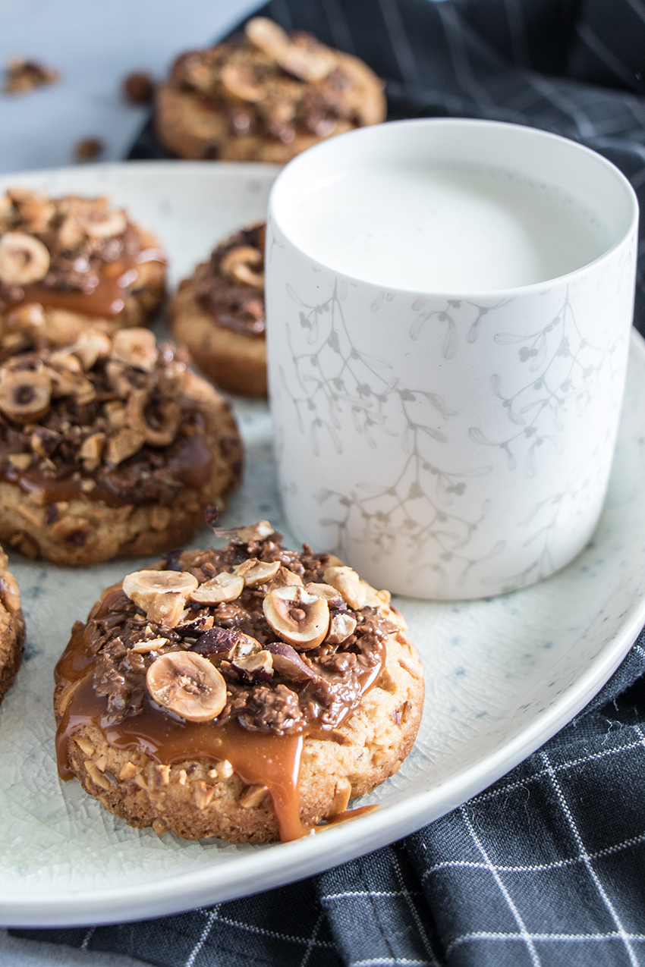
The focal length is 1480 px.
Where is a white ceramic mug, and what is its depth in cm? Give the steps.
Position in the image: (448, 362)
Edge pixels: (440, 119), (448, 598)
Size in the image = √((448 − 440)² + (598 − 119)²) = 479 px
Physical size ≈ 10.5 cm
Distance from the camera = focal length × physical size ÷ size in the image = 1480 × 10.5 ÷ 479 = 32.4 cm
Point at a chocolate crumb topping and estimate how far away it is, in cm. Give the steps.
Position in the image: (238, 635)
Edge pixels: (76, 632), (398, 629)
Size in the image = √((398 − 76)² + (632 − 629)²) = 322 px
Physical size ≈ 6.5 cm
Distance from the camera = focal length × physical size ÷ size in the image = 1480 × 6.5 ÷ 322 = 29.9 cm
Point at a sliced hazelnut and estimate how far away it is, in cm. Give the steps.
Position in the image: (187, 686)
Edge pixels: (150, 665), (224, 706)
Size in the image = √((224 − 150)² + (706 − 665)²) = 85 px
Physical size ≈ 1.6 cm
Distance from the camera = focal length × physical size ÷ size in the image = 1480 × 1.6 ÷ 85 = 27.9 cm
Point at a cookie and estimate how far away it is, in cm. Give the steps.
Position in the image: (237, 692)
Edge pixels: (57, 718), (420, 664)
Size in the image = √((420 − 57)² + (718 − 664)²) = 367 px
Physical size ≈ 7.2 cm
Distance from the camera = focal length × physical size ÷ size in the image = 1480 × 7.2 ÷ 367 = 29.0 cm
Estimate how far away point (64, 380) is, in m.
0.355
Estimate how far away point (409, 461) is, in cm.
31.9
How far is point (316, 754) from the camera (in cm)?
28.6
